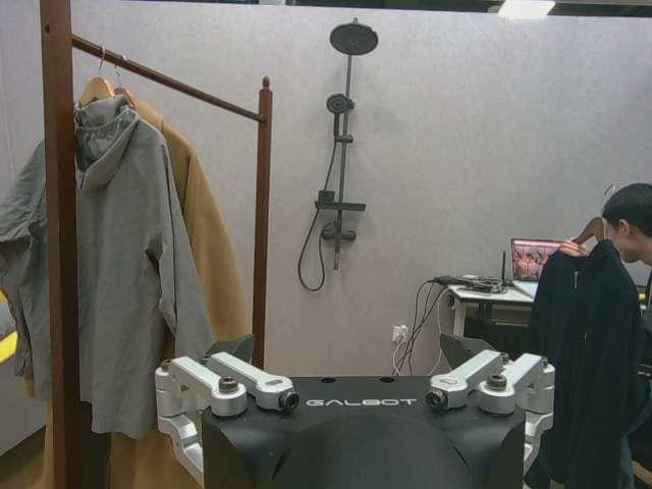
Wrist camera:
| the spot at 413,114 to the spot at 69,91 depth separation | 4.7 ft |
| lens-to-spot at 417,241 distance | 7.3 ft |
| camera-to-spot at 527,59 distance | 6.9 ft |
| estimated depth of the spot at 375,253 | 7.4 ft |
